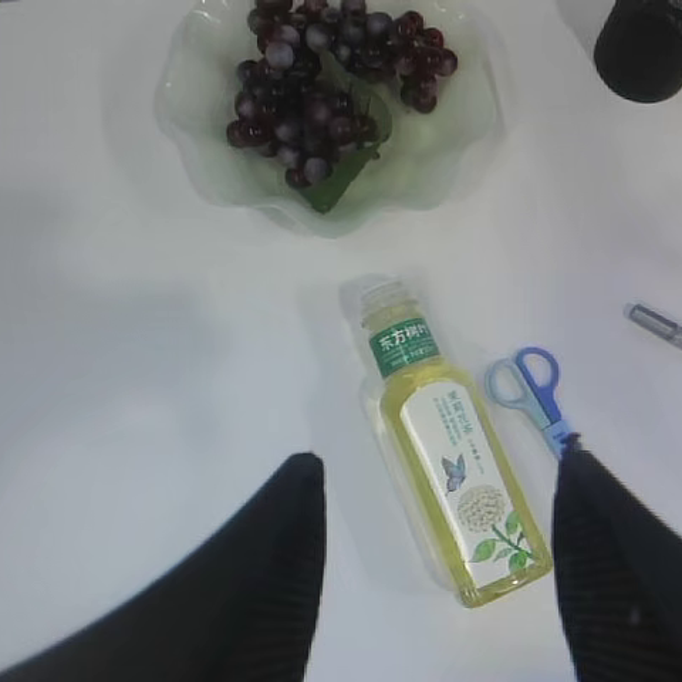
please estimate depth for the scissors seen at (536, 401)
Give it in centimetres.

It's about 48.5 centimeters away.

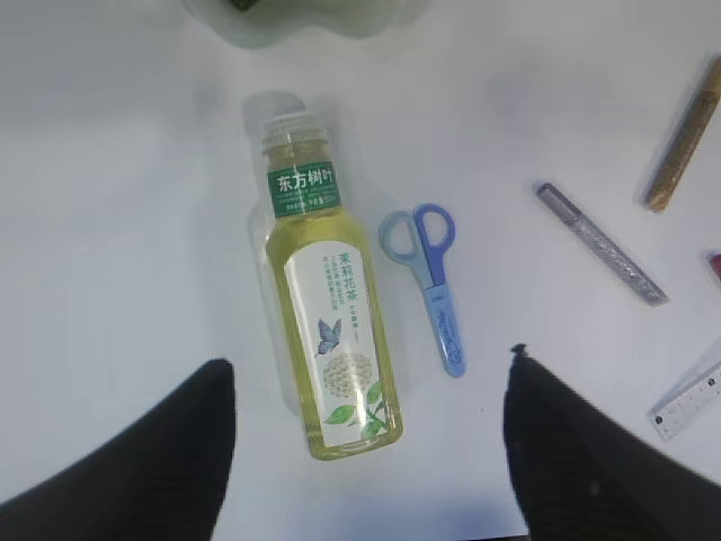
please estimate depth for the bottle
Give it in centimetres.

It's about 31.2 centimeters away.

